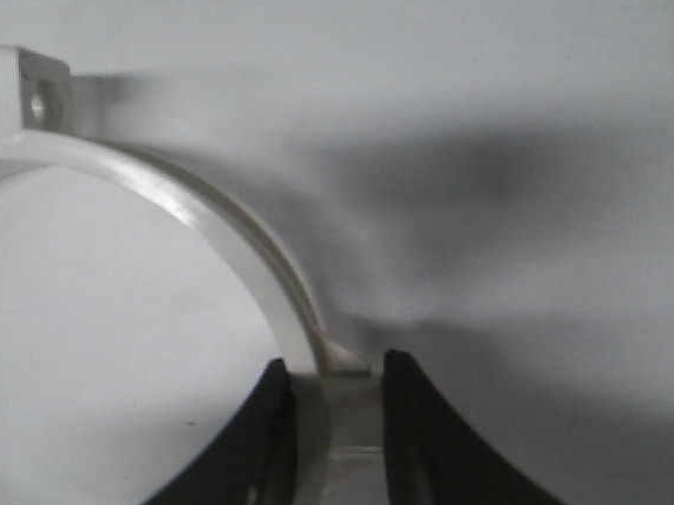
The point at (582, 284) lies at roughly 14.1 cm from the camera.
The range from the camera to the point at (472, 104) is 13.9 cm.
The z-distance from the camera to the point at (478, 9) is 13.8 cm.
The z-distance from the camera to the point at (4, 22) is 14.0 cm.
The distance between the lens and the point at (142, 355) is 14.6 cm.
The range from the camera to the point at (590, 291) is 14.2 cm.
